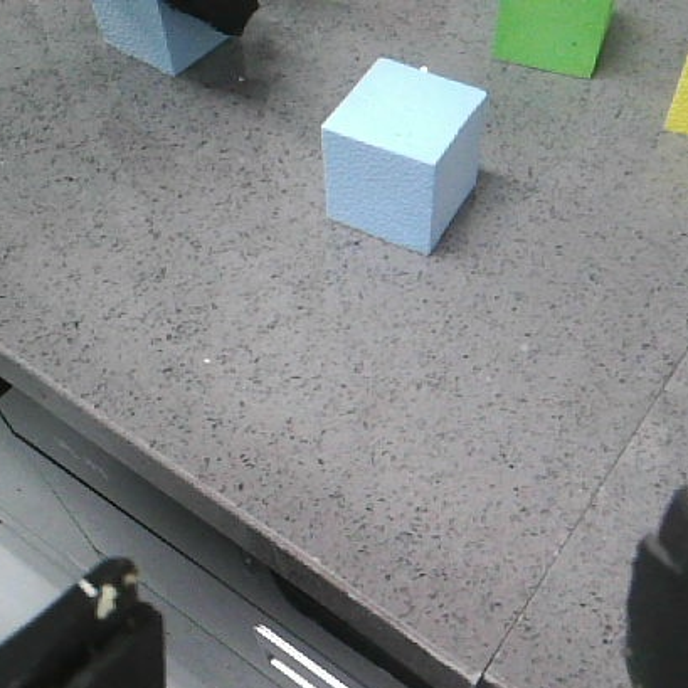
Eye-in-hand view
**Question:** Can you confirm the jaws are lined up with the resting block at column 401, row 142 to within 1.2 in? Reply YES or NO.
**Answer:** NO

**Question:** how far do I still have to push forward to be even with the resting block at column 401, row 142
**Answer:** ~12 in

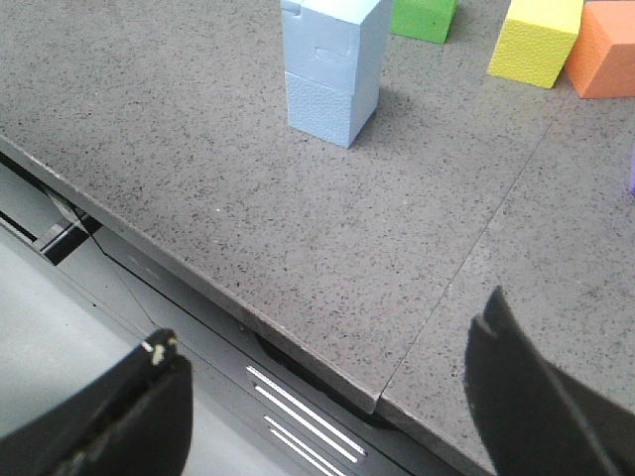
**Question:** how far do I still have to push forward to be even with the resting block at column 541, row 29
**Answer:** ~14 in

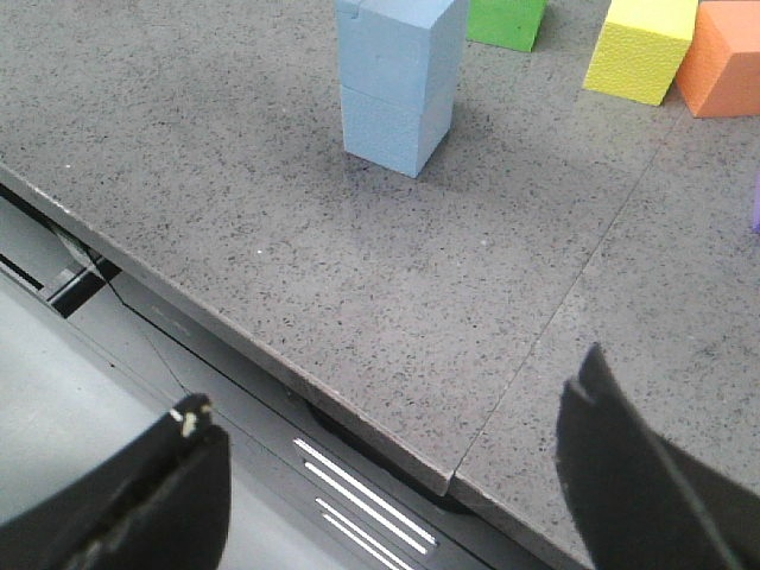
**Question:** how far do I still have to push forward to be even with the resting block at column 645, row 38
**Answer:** ~14 in

